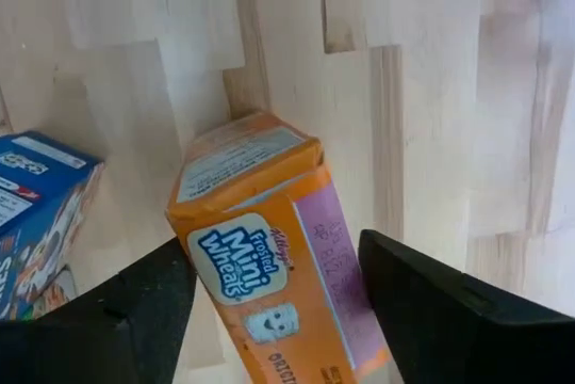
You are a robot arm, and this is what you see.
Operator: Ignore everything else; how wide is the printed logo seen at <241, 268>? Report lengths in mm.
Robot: ~21 millimetres
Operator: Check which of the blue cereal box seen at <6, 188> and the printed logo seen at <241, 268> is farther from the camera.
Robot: The blue cereal box
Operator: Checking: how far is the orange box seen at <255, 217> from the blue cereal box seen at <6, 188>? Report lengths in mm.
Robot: ~103 millimetres
